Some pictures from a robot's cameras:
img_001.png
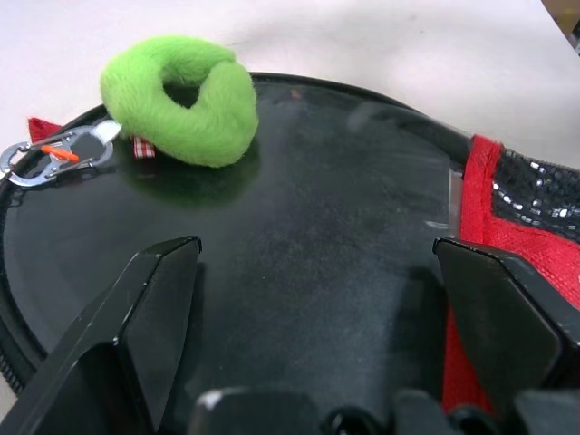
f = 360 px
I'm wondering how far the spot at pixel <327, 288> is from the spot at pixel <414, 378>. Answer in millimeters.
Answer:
32 mm
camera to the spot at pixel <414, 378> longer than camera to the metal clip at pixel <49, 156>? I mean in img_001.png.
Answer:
no
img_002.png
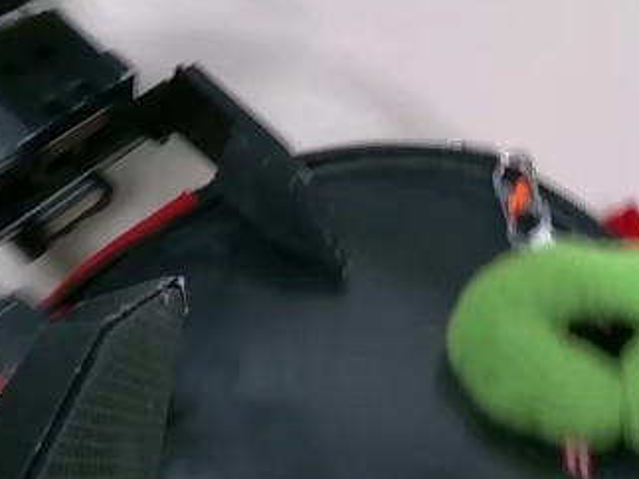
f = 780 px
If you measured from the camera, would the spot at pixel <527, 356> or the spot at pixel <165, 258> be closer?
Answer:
the spot at pixel <527, 356>
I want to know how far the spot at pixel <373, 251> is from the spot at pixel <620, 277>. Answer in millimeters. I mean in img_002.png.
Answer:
71 mm
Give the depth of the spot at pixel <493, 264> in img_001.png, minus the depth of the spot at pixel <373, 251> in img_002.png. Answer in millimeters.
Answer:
-157 mm
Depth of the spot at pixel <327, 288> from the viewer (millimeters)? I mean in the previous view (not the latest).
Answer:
104 mm
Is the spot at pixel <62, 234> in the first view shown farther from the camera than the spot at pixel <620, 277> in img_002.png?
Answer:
no
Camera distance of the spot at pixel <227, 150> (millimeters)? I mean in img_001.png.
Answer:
134 mm
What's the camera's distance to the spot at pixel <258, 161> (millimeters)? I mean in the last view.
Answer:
214 mm
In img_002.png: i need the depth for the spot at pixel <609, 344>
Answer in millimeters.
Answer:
197 mm
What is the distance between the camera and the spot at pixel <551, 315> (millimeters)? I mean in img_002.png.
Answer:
196 mm
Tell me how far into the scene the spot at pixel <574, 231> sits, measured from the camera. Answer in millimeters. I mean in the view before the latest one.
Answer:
119 mm
